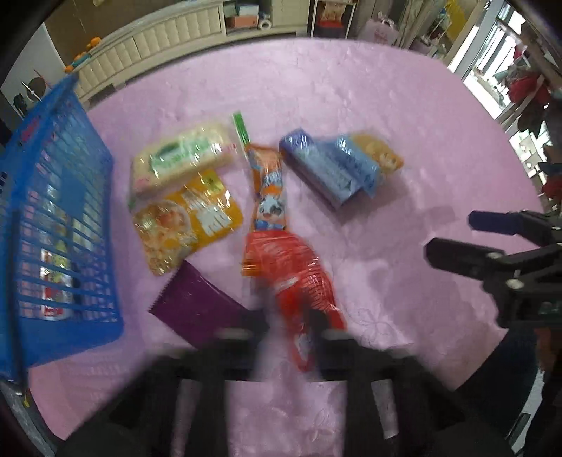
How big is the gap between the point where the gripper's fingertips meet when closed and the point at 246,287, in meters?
0.028

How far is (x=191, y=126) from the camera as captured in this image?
18.4cm

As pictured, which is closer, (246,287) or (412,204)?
(246,287)

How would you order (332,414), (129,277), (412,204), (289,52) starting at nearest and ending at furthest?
(332,414) → (129,277) → (412,204) → (289,52)

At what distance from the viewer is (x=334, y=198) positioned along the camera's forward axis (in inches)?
6.04

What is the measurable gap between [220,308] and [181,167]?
11.6 centimetres

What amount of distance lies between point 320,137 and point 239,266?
136mm

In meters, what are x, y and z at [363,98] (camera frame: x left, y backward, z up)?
(-0.095, -0.210, 0.167)

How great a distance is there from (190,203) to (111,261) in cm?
9.1

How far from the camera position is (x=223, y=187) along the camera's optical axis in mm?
162

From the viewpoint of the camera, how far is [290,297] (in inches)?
4.61

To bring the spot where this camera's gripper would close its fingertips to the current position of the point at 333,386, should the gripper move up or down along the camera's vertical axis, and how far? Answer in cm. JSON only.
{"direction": "down", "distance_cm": 7.2}

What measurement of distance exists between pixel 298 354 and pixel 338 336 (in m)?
0.040

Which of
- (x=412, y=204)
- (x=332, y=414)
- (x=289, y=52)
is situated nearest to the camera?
(x=332, y=414)

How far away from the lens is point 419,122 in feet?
0.677

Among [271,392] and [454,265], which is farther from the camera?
[271,392]

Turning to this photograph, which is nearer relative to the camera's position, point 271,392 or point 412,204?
point 271,392

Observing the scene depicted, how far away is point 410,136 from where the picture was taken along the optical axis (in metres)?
0.195

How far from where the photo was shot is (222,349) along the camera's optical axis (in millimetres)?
72

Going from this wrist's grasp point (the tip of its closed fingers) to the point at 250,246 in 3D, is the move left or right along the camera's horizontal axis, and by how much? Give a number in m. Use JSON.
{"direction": "left", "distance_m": 0.020}

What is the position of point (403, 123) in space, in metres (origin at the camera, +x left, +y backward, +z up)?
(-0.140, -0.201, 0.132)

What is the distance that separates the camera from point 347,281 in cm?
14.7

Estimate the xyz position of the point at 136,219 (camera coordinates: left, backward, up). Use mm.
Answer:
(123, -149, 14)

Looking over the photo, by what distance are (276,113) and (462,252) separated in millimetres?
197

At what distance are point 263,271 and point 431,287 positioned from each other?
5.47 inches

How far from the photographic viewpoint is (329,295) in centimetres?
11.7

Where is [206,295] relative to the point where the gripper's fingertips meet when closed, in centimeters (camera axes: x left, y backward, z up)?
(5.2, -0.4, -0.5)
